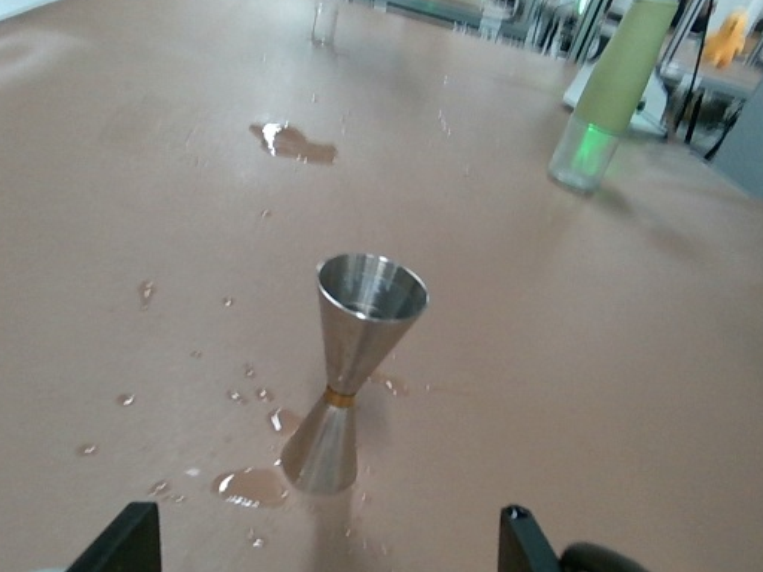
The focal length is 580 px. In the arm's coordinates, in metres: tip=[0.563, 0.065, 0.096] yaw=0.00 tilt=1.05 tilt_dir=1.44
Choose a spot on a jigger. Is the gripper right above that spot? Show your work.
Jigger: pixel (370, 297)
Spot straight below the gripper: below the picture
Gap right in the picture ≈ 0.011 m
Gap up in the picture ≈ 0.117 m
Picture right, in the arm's axes = (cos(yaw), sin(yaw)) = (cos(0.00), sin(0.00)) = (1.000, 0.000)
Picture up, in the arm's axes = (-sin(yaw), cos(yaw)) = (0.000, 1.000)
Move = gap right · picture right + gap up · picture up = 0.011 · (1.000, 0.000) + 0.117 · (0.000, 1.000) = (0.011, 0.117) m
Target = tip + move = (0.563, 0.065) + (0.011, 0.117) = (0.574, 0.182) m
Length of the move = √(0.011² + 0.117²) = 0.118 m
Lined up (within 0.02 m)? 0.118 ≥ 0.02, so no
